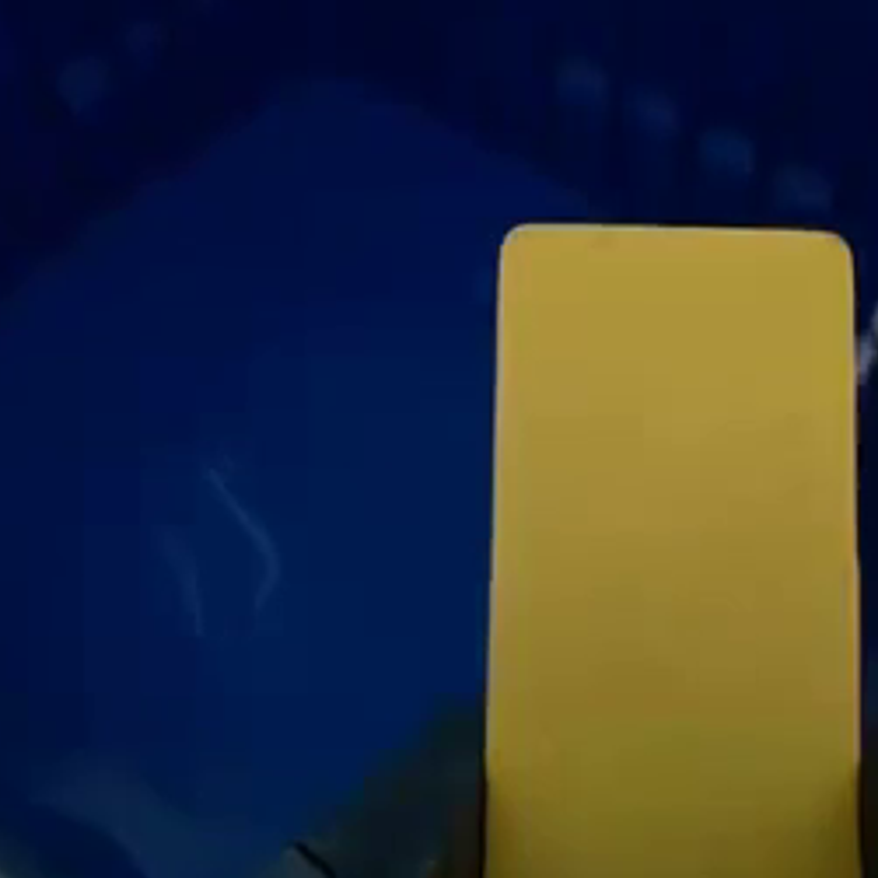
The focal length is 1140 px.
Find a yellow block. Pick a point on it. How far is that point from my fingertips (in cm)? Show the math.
Where the fingertips would meet: pixel (649, 738), depth ~ 10.9 cm
Yellow block: pixel (676, 575), depth ~ 9.2 cm
Forward = object depth - fingertip depth = 9.2 - 10.9 = -1.7 cm
Right of the fingertips ~ 0.1 cm
Down from the fingertips ~ -1.6 cm
Distance = sqrt(forward**2 + right**2 + down**2) = sqrt((-1.7)**2 + 0.1**2 + (-1.6)**2) = 2.3 cm
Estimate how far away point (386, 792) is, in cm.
8.2
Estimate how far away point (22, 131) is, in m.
0.402
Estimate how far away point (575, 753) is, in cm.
9.0
